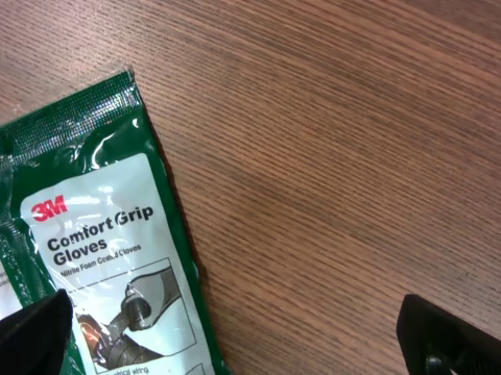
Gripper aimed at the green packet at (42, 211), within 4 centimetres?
no

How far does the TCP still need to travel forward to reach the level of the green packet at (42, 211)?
5.9 centimetres

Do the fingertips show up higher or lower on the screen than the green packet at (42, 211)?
lower

